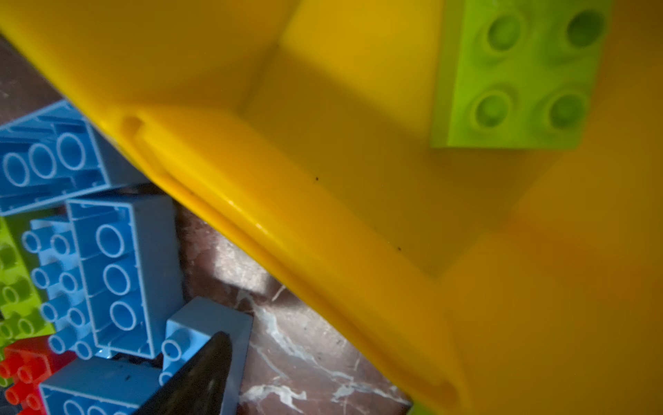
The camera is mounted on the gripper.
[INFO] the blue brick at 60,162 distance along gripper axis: 28 millimeters
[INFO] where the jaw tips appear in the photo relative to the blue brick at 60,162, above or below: Below
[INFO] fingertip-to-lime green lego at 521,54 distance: 107 millimeters
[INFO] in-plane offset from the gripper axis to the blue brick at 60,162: Left: 106 millimeters, up: 62 millimeters
